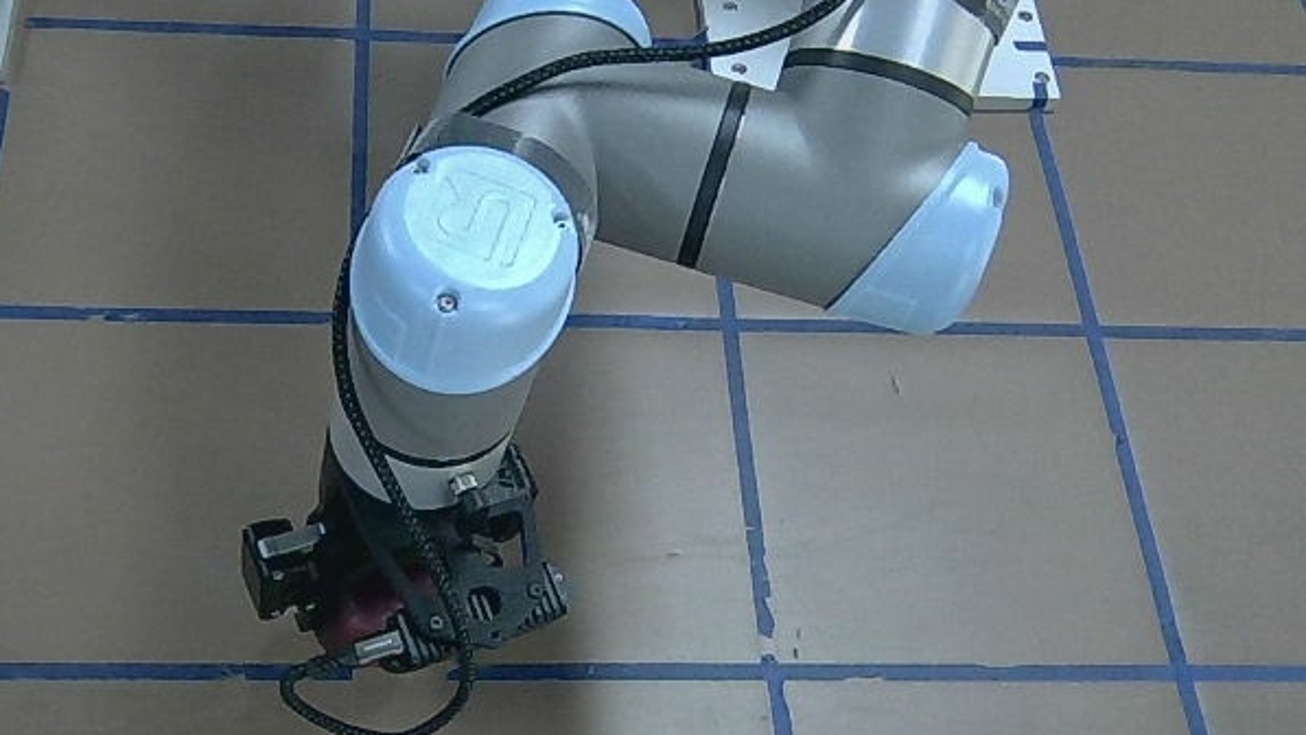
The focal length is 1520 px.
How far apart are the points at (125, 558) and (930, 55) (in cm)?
53.1
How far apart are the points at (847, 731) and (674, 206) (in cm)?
39.4
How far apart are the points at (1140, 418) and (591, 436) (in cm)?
34.6
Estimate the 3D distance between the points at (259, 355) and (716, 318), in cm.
29.4
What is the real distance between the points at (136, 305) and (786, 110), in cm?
51.7
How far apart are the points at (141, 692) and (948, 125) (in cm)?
51.5
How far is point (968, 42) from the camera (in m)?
0.567
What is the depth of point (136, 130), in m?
1.037
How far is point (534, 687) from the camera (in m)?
0.853
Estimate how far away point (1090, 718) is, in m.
0.860
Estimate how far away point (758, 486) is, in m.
0.927
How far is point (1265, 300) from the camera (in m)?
1.010
